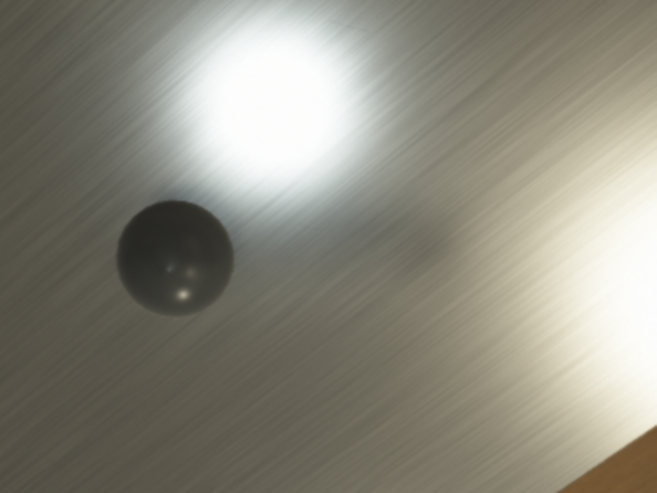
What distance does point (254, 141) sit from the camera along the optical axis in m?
0.307

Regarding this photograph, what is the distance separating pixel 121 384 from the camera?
324mm

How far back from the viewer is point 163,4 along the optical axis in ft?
0.973

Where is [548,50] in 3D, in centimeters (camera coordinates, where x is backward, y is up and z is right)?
(-30.3, 6.6, 7.4)

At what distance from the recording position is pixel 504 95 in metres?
0.306

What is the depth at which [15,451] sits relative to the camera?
32.9 cm

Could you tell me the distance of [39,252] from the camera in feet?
1.026

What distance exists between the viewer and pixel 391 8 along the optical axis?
0.980 feet

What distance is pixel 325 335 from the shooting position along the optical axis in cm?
32.2
